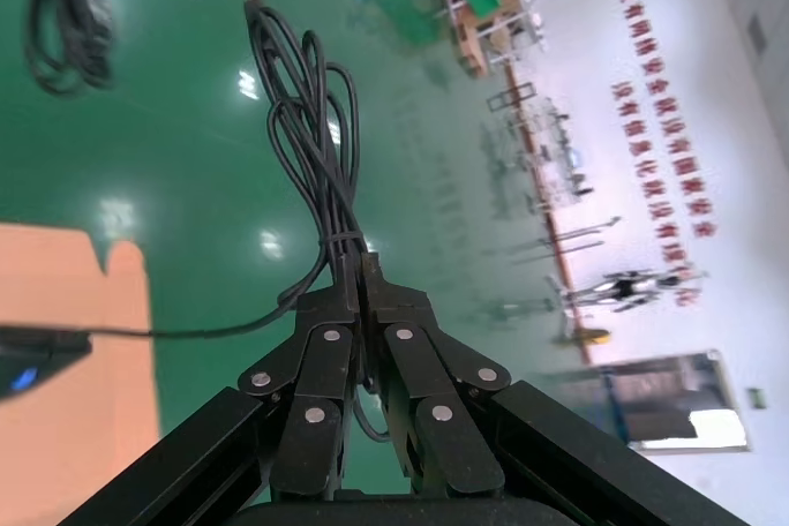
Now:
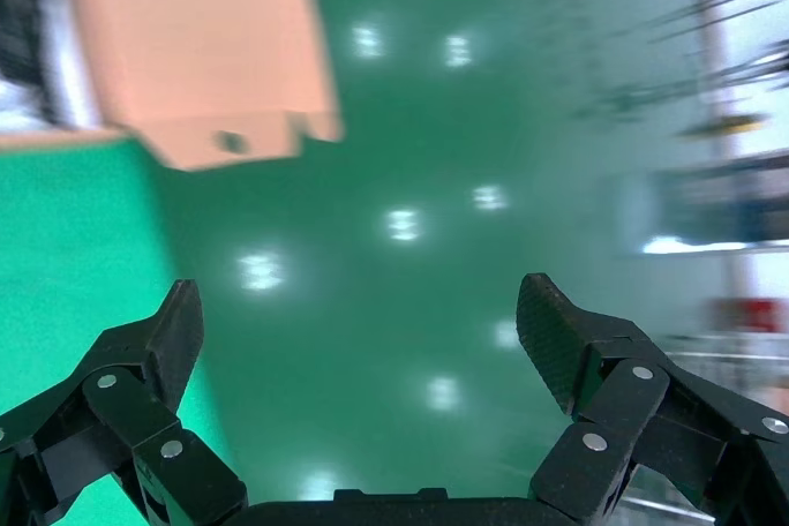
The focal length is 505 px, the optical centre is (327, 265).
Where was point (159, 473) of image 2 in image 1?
on the gripper
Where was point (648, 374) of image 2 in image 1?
on the gripper
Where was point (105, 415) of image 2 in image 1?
on the gripper
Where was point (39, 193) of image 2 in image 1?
out of view
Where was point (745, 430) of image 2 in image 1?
on the gripper
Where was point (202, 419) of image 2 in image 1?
out of view
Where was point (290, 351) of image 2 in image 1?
out of view
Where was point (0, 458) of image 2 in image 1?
on the gripper
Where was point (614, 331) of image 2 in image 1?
on the gripper
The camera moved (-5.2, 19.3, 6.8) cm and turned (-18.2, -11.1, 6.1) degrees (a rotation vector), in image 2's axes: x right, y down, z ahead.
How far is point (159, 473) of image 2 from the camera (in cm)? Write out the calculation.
In image 1: it moves with the camera, so can't triangulate
Estimated depth ~ 7.7 cm
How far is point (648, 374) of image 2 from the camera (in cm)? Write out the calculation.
In image 1: it moves with the camera, so can't triangulate
Estimated depth ~ 9.8 cm
